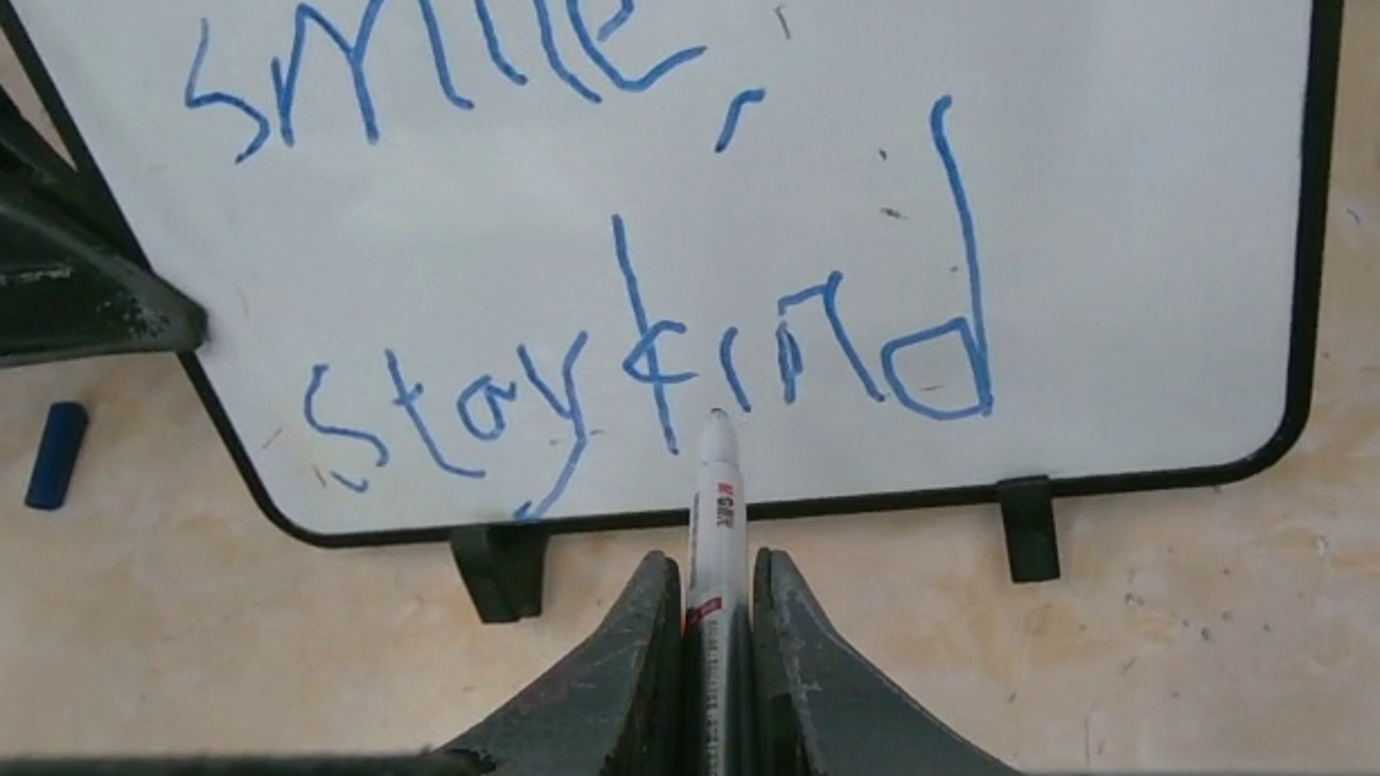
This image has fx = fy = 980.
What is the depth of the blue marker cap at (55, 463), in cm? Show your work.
True size ~ 4.2 cm
Opposite edges: (43, 508), (72, 401)
Size in the image = sqrt((72 - 43)**2 + (508 - 401)**2) = 111 px
Distance = focal length * true size / size in the image = 980 * 4.2 / 111 = 37.1 cm
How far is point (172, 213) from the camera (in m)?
0.258
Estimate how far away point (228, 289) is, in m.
0.268
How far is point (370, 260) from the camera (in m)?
0.255
